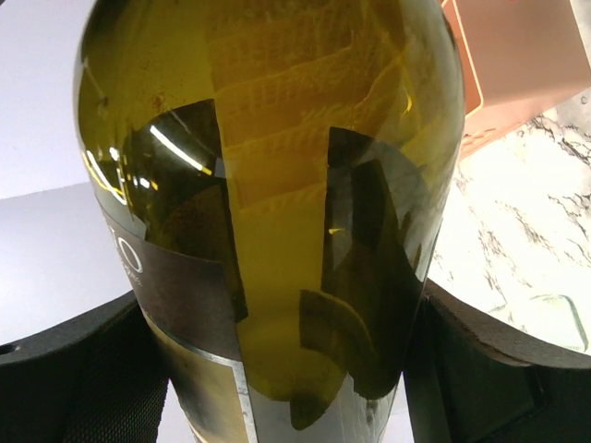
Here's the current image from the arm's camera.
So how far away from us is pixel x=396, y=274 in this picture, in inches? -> The depth is 3.0 in.
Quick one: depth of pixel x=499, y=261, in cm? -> The depth is 43.3 cm.
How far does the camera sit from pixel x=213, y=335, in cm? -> It's 7.5 cm away.
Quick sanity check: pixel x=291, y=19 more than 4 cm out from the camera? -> yes
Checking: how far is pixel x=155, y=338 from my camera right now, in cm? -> Maybe 8.8 cm.
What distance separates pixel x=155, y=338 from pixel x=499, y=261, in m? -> About 0.430 m.
